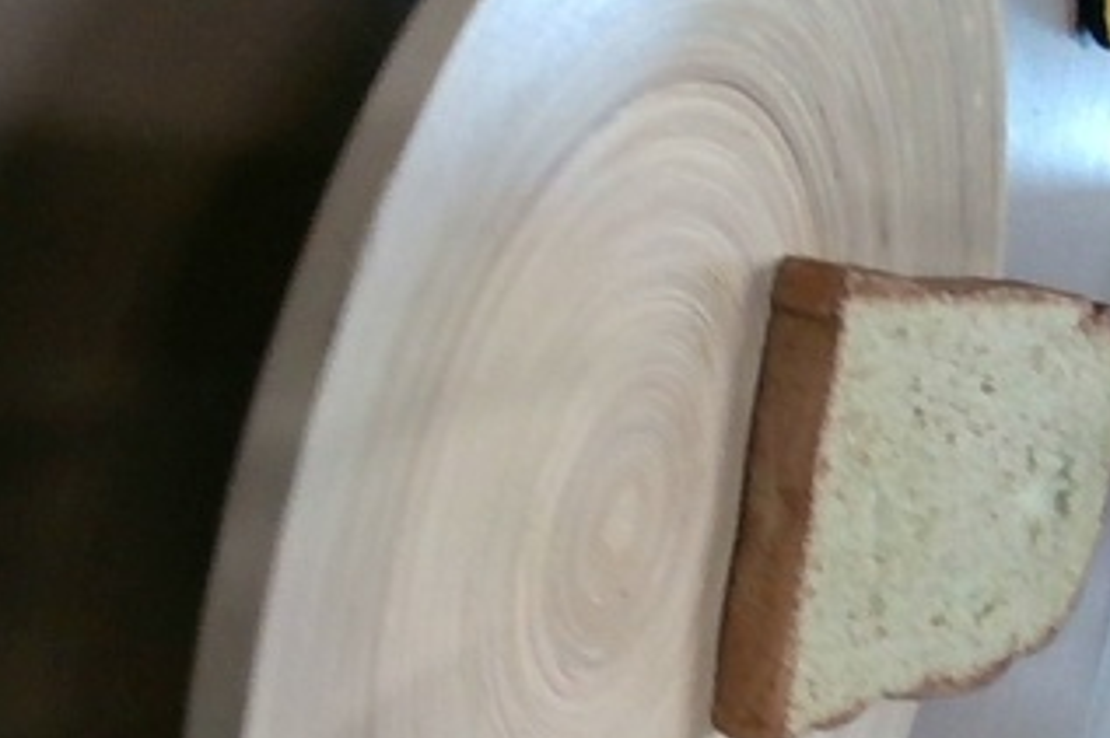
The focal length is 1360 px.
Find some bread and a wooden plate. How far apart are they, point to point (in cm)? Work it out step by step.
Bread: at (936, 421), depth ≈ 32.6 cm
Wooden plate: at (705, 50), depth ≈ 24.2 cm
Difference across the image ≈ 9.9 cm
Depth difference = 32.6 - 24.2 = 8.4 cm
Total distance = sqrt(difference across the image^2 + depth difference^2) = sqrt(9.9^2 + 8.4^2) = 13.0 cm
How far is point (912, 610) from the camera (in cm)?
33.7
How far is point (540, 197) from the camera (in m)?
0.21
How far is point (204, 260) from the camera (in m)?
0.18
